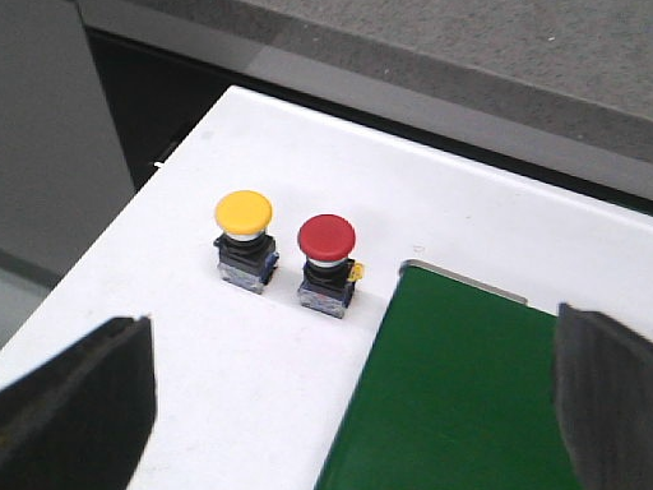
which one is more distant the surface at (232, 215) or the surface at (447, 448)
the surface at (232, 215)
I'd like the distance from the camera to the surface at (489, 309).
382 mm
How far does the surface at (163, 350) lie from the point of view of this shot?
439 mm
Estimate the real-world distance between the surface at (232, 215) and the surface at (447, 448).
196 mm
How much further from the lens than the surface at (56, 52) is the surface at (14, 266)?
623 mm
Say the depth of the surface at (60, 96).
775 mm
